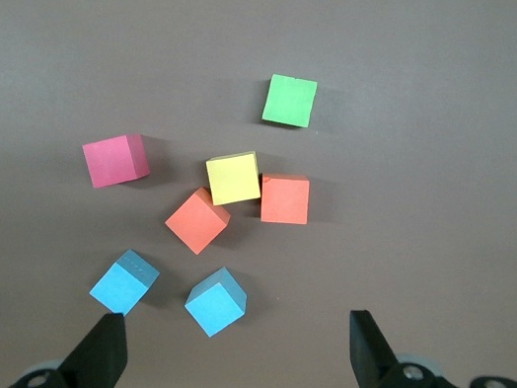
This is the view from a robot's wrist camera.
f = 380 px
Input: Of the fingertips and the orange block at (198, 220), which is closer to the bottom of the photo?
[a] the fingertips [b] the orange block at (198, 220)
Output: [a] the fingertips
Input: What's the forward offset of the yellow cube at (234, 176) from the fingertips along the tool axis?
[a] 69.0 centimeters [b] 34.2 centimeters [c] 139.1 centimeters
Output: [b] 34.2 centimeters
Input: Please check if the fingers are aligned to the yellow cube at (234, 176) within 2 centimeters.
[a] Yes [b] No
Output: [b] No
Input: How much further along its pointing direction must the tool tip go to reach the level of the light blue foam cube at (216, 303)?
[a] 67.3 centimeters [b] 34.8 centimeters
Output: [b] 34.8 centimeters
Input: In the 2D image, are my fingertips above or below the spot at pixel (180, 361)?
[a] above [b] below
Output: [a] above
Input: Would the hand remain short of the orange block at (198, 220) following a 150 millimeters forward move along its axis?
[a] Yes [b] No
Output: [a] Yes
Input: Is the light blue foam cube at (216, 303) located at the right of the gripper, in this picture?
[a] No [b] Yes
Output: [a] No
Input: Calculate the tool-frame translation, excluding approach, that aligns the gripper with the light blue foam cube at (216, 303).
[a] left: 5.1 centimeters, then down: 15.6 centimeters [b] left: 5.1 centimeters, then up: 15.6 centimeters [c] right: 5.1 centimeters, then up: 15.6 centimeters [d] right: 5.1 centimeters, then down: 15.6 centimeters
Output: [a] left: 5.1 centimeters, then down: 15.6 centimeters
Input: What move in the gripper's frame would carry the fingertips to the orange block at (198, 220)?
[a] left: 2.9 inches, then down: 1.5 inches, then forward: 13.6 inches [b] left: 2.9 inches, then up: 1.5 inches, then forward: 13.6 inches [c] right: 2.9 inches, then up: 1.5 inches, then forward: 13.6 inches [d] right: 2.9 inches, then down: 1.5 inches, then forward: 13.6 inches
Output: [a] left: 2.9 inches, then down: 1.5 inches, then forward: 13.6 inches
